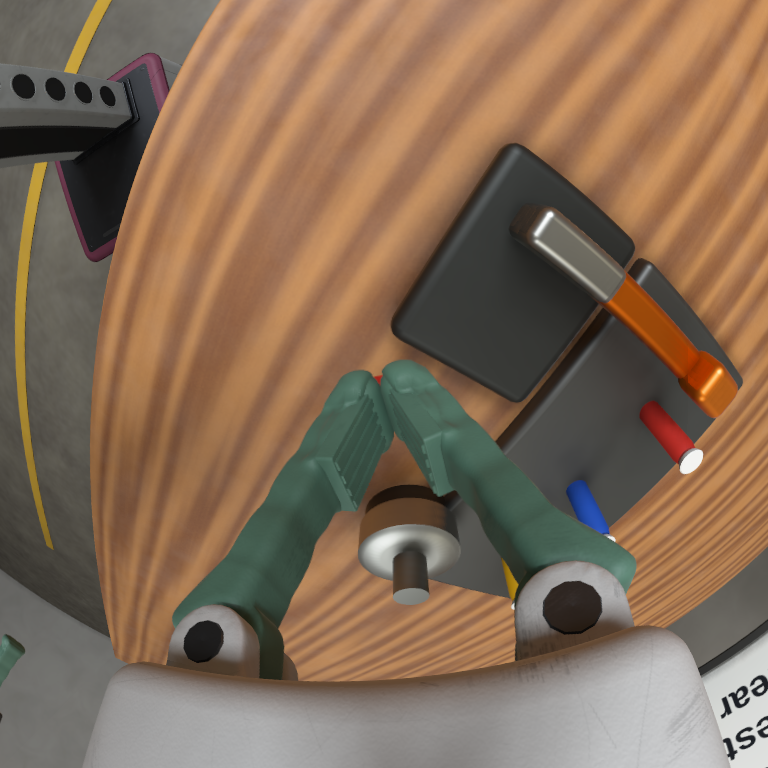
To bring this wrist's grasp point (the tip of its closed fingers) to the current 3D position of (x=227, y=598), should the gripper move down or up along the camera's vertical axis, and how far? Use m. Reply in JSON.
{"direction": "down", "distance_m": 0.039}

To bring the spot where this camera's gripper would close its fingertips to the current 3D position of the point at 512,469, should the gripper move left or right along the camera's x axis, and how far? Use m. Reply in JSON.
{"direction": "right", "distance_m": 0.026}

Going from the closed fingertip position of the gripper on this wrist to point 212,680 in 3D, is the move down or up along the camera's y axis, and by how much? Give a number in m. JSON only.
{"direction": "down", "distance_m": 0.037}

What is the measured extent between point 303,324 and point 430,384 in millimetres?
228

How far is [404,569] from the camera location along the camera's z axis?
35.2 cm

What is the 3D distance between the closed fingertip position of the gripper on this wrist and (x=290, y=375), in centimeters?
22.9

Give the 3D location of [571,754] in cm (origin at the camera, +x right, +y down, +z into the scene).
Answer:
(1.8, 3.6, 2.2)

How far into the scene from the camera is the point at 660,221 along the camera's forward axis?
0.867 feet

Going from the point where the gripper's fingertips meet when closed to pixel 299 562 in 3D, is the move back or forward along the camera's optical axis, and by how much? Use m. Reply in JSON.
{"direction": "back", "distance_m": 0.049}

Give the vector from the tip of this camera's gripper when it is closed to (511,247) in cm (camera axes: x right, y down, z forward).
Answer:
(9.1, -10.4, 12.3)

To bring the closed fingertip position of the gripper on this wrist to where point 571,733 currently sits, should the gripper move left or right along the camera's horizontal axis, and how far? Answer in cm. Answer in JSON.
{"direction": "right", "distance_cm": 1.8}

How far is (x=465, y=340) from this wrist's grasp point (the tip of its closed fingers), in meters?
0.176

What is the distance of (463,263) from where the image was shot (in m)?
0.266

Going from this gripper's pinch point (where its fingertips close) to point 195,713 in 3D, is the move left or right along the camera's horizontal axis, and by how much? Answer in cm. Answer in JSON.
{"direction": "left", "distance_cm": 2.6}

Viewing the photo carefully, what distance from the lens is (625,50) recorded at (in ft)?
0.624

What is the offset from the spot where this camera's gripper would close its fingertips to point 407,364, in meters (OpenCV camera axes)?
(0.006, -0.011, -0.016)

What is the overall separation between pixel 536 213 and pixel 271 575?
0.230 m

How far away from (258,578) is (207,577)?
0.040 ft

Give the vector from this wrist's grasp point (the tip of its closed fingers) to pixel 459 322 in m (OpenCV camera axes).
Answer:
(0.056, -0.052, 0.153)

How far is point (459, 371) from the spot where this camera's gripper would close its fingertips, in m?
0.189
